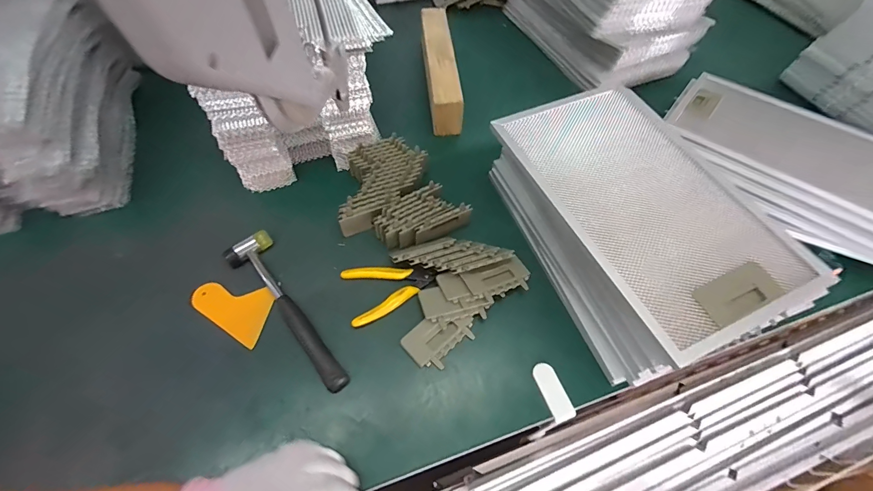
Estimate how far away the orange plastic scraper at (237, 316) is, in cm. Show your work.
Opposite edges: (194, 290), (259, 338)
Physical size ≈ 10.0 cm
Size in the image = √((259 − 194)² + (338 − 290)²) = 81 px
Focal length ≈ 370 px
Distance = focal length × physical size ÷ size in the image = 370 × 10.0 ÷ 81 = 45.7 cm
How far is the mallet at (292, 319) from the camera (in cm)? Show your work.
Opposite edges: (239, 241), (350, 380)
Physical size ≈ 21.8 cm
Size in the image = √((350 − 239)² + (380 − 241)²) = 178 px
Distance = focal length × physical size ÷ size in the image = 370 × 21.8 ÷ 178 = 45.3 cm
